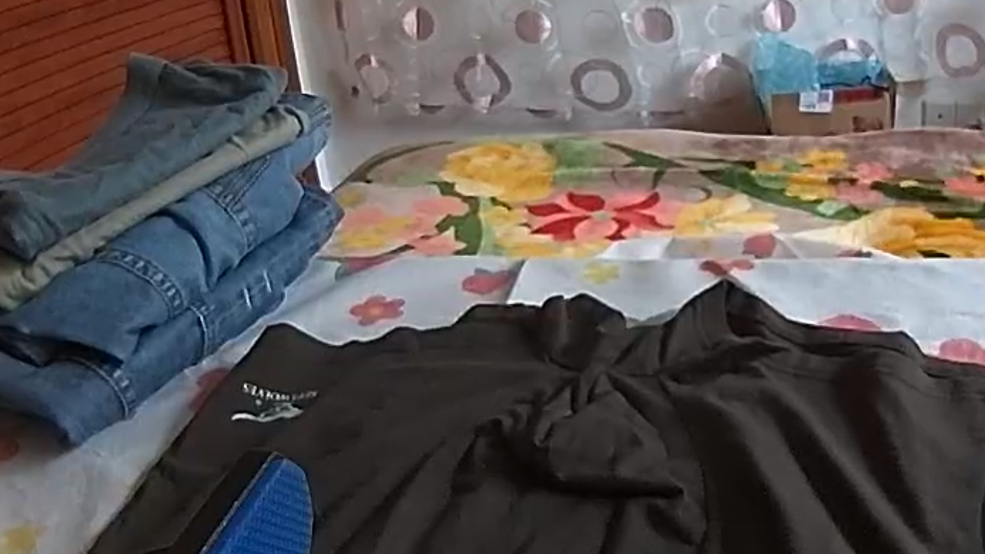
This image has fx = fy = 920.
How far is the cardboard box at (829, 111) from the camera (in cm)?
213.2
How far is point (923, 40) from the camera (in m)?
2.12
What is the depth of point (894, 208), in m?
1.32
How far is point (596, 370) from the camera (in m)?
0.43
